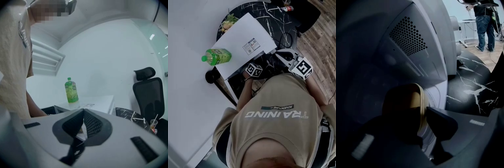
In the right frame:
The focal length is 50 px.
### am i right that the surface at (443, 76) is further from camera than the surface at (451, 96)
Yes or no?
no

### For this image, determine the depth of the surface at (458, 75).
Estimated at 15.9 cm.

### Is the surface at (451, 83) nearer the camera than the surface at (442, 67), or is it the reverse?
The surface at (442, 67), I think.

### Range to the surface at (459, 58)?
Looks like 18.5 cm.

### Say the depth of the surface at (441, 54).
Its depth is about 8.7 cm.

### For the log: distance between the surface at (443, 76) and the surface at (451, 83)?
I'd say 7.1 cm.

